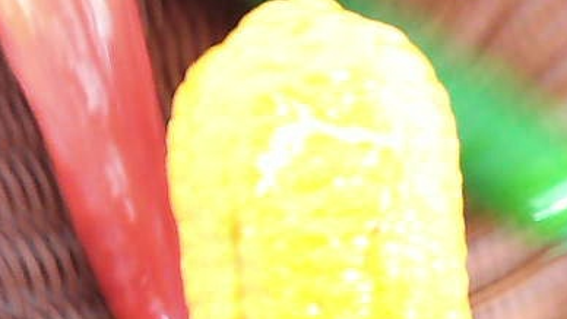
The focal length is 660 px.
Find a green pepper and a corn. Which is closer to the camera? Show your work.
Green pepper: pixel (535, 169), depth ≈ 18.9 cm
Corn: pixel (314, 154), depth ≈ 9.0 cm
Depths: 9.0 < 18.9
Closer: corn
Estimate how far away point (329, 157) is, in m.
0.090
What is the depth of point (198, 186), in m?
0.096
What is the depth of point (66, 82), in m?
0.173
